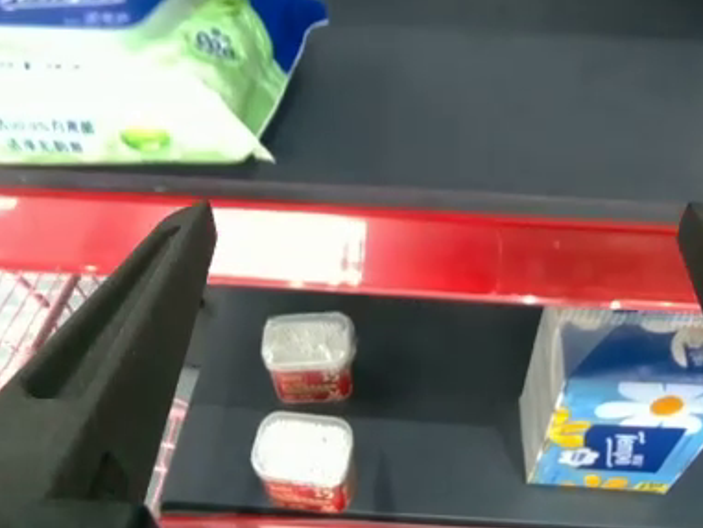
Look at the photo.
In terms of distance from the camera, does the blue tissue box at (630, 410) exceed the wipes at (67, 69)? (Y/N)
Y
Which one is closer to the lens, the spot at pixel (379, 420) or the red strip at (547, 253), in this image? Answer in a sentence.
Depth-wise, of the spot at pixel (379, 420) and the red strip at (547, 253), the nearer is the red strip at (547, 253).
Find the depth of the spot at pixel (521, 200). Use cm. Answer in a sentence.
The spot at pixel (521, 200) has a depth from the camera of 25.4 centimeters.
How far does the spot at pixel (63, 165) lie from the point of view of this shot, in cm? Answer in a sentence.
The scene depth at the spot at pixel (63, 165) is 26.8 centimeters.
